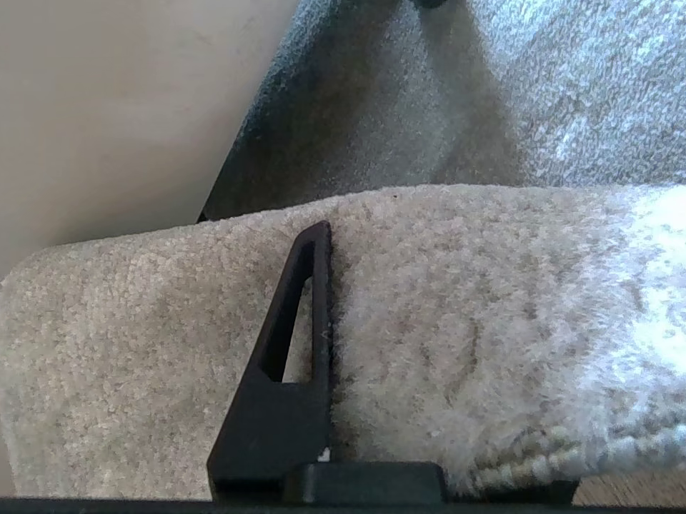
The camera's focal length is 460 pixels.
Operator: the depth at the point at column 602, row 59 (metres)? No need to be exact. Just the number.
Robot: 0.29
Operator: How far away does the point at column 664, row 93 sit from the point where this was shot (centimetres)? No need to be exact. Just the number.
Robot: 26
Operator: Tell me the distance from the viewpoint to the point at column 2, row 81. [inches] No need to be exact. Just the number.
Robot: 7
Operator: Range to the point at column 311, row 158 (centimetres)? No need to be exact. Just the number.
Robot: 52
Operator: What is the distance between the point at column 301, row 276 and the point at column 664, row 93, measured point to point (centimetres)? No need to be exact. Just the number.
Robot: 26
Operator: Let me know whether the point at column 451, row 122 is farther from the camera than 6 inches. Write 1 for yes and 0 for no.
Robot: 1
